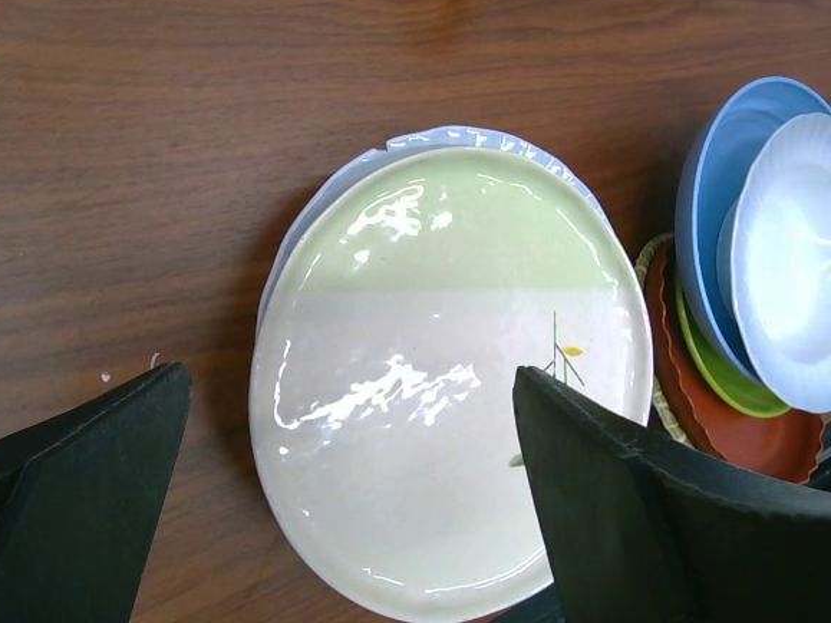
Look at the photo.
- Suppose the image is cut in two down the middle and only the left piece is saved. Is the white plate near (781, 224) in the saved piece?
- No.
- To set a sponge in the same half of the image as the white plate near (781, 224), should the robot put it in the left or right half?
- Right.
